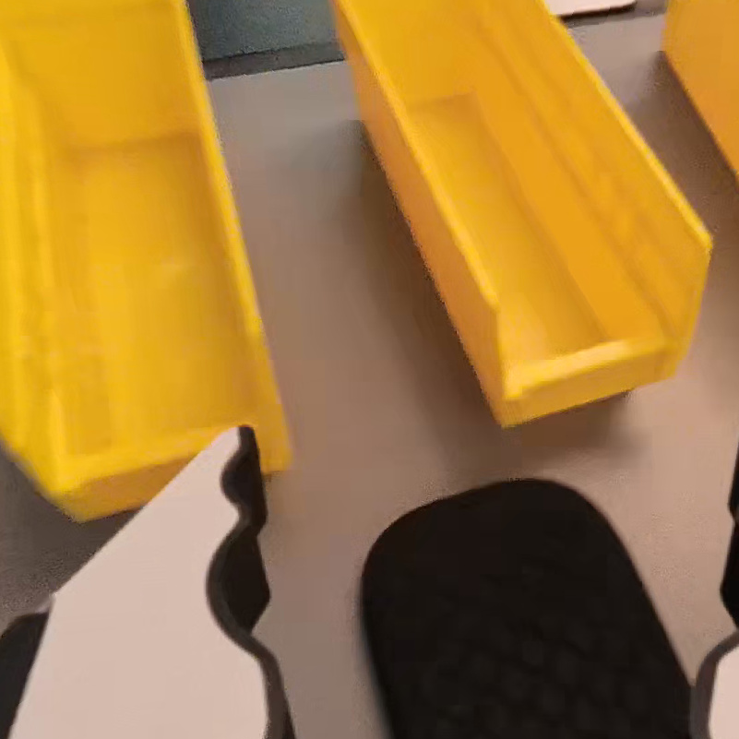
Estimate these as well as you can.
Say how much deeper the spot at pixel (282,27) sits than the spot at pixel (578,727). Use a full sentence. From the viewpoint, the spot at pixel (282,27) is farther than the spot at pixel (578,727) by approximately 0.343 m.
How far does the spot at pixel (74,398) lie from the point of view of this shot? Use a full sentence. The distance from the camera to the spot at pixel (74,398) is 0.381 m.
Give the 3D distance separating the spot at pixel (578,727) and the spot at pixel (282,27). Use a full sentence. As the crow flies, the spot at pixel (578,727) to the spot at pixel (282,27) is 0.538 m.
How far away does the spot at pixel (280,41) sit from the point where this was shot? Use a full sentence. Measured from the camera, the spot at pixel (280,41) is 0.609 m away.
